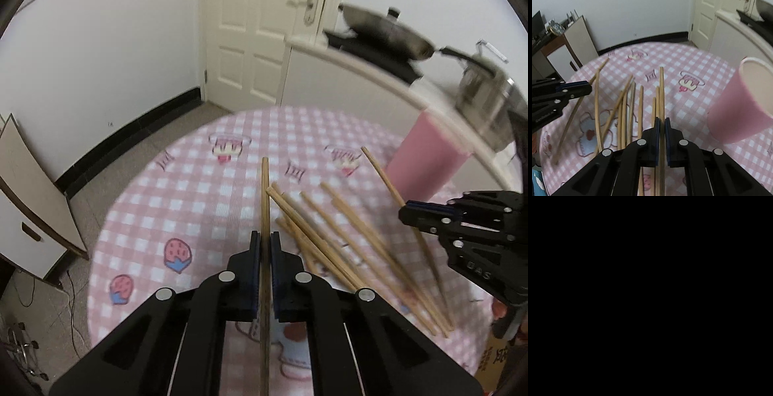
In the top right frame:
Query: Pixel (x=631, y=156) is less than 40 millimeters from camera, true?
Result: no
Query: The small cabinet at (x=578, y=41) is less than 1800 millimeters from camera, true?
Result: yes
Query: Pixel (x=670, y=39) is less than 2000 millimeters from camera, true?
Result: yes
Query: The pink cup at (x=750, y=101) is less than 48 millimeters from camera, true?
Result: no
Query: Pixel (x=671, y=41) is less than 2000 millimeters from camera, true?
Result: yes
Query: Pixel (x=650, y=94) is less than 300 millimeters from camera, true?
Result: yes
